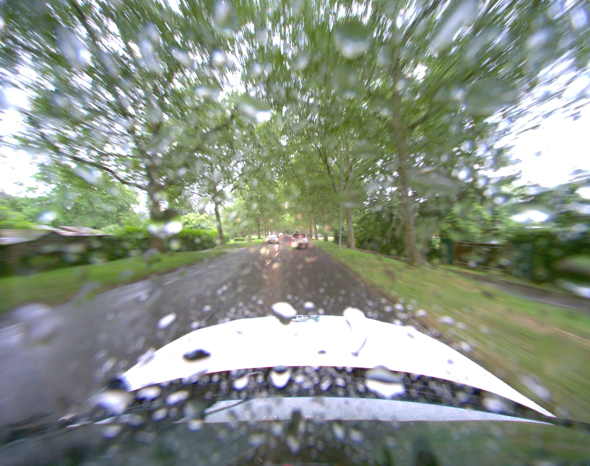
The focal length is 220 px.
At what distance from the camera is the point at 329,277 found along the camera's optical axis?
295 inches

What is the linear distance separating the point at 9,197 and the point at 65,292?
35.3ft

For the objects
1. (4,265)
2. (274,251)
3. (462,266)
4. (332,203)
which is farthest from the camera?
(332,203)

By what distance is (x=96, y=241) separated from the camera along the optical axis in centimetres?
1534

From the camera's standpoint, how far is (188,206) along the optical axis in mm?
30540

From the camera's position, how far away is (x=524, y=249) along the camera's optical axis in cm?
1091

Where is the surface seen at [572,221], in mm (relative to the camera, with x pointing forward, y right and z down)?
(11109, 13772, -506)

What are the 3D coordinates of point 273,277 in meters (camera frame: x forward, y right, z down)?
(7.68, -0.89, 1.57)

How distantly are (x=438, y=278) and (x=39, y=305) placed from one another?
10078 mm

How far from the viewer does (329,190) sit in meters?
25.6

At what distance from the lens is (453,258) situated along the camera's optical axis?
626 inches

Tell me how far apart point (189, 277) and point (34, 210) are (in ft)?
174

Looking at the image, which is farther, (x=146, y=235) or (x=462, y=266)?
(x=146, y=235)

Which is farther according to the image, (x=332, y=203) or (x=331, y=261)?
(x=332, y=203)

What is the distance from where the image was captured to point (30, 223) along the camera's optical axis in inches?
646

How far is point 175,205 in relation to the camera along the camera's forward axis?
2885 cm

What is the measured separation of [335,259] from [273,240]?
21.7 meters

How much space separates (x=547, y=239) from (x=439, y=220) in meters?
10.0

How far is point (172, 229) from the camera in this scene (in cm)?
2472

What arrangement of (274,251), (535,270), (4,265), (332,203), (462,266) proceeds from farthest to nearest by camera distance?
(332,203) > (274,251) > (462,266) > (4,265) > (535,270)

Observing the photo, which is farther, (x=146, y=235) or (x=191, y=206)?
(x=191, y=206)

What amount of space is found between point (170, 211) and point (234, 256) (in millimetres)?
14763

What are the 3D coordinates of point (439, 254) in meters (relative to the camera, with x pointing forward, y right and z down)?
(17.26, 11.00, 1.72)
